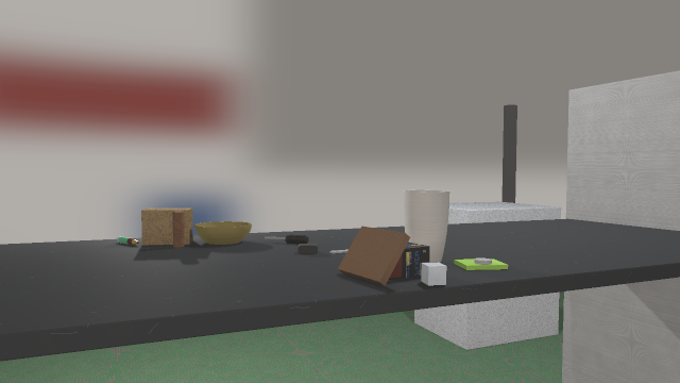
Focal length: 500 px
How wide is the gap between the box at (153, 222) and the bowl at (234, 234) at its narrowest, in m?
0.009 metres
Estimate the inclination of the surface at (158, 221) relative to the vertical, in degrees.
0°
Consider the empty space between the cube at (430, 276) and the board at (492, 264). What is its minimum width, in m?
0.114 metres
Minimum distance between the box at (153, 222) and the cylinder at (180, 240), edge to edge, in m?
0.025 metres
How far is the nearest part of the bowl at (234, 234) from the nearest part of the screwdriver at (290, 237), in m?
0.039 metres
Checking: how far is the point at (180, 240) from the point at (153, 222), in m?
0.092 metres
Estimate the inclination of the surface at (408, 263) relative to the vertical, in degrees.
0°
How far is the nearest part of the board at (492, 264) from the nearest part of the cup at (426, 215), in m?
0.026 metres
